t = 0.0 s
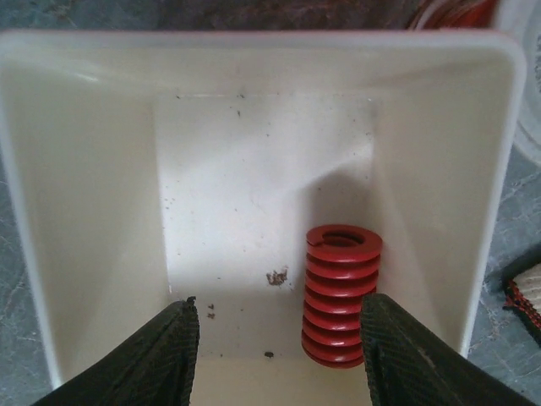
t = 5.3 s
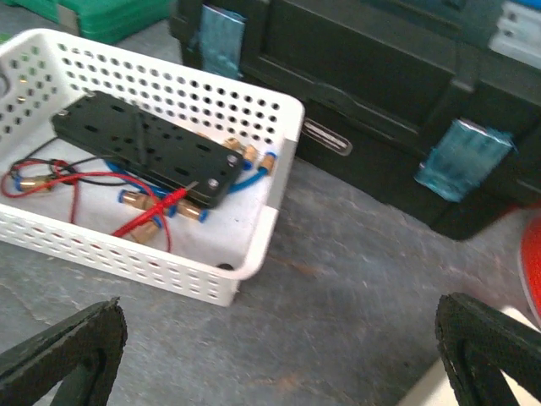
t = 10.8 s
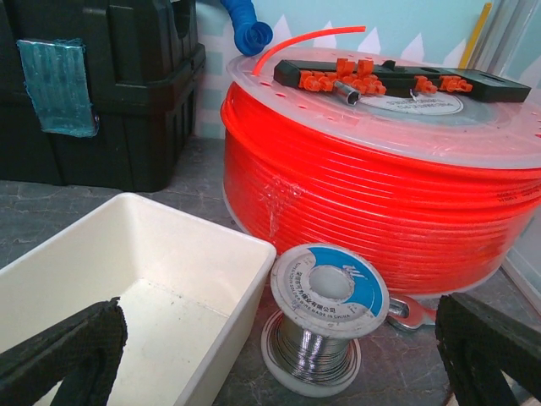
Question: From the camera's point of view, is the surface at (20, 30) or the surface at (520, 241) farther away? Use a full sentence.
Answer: Measured from the camera, the farther of the surface at (520, 241) and the surface at (20, 30) is the surface at (520, 241).

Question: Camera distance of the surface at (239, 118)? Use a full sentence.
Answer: From where the picture was taken, the surface at (239, 118) is about 27.4 centimetres away.

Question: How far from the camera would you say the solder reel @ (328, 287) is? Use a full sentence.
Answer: Measured from the camera, the solder reel @ (328, 287) is 18.2 centimetres away.

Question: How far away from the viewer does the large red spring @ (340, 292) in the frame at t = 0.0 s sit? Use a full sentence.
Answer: The large red spring @ (340, 292) in the frame at t = 0.0 s lies at roughly 12.7 centimetres from the camera.

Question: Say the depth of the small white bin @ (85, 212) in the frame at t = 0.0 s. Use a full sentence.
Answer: The z-distance from the camera to the small white bin @ (85, 212) in the frame at t = 0.0 s is 9.6 centimetres.

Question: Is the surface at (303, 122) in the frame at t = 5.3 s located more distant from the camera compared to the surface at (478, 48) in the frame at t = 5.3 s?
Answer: Yes.

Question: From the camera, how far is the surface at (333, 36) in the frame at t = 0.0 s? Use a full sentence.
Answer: Seen from the camera, the surface at (333, 36) in the frame at t = 0.0 s lies at a depth of 6.8 centimetres.

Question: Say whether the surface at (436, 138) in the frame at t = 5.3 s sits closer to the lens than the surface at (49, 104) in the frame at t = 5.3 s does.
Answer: Yes.

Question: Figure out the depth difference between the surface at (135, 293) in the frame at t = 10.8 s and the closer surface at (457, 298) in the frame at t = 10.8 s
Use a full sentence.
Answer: The distance from the camera to the surface at (135, 293) in the frame at t = 10.8 s exceeds that to the surface at (457, 298) in the frame at t = 10.8 s by 14.7 centimetres.

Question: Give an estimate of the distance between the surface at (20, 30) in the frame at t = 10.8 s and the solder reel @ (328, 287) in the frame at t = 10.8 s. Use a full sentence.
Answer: The solder reel @ (328, 287) in the frame at t = 10.8 s lies at a distance from the surface at (20, 30) in the frame at t = 10.8 s of about 28.4 centimetres.

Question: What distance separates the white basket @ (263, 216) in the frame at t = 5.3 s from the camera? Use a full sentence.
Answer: The camera is separated from the white basket @ (263, 216) in the frame at t = 5.3 s by 24.8 centimetres.

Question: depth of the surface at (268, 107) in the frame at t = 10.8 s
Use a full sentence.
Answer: From the lens, the surface at (268, 107) in the frame at t = 10.8 s is about 23.3 centimetres away.

